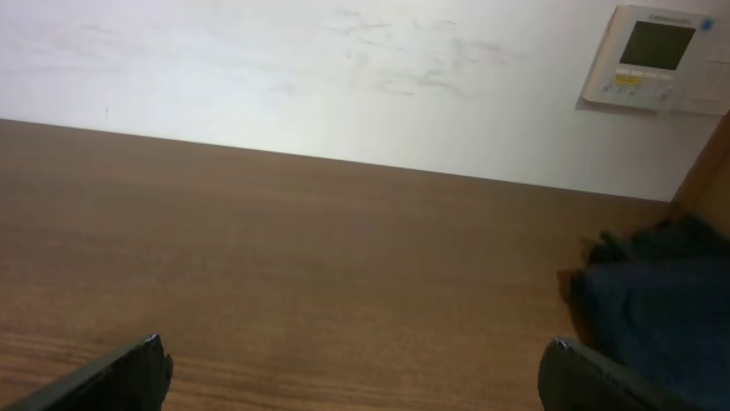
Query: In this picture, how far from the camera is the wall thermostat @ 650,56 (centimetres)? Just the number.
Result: 54.2
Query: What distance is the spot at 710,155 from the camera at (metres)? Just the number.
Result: 0.611
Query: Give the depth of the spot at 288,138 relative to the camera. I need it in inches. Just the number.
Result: 24.0
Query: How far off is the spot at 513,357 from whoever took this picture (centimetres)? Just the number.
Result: 32.8
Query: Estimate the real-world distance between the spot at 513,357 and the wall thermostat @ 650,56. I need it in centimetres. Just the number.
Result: 46.3
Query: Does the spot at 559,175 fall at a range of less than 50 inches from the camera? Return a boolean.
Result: True
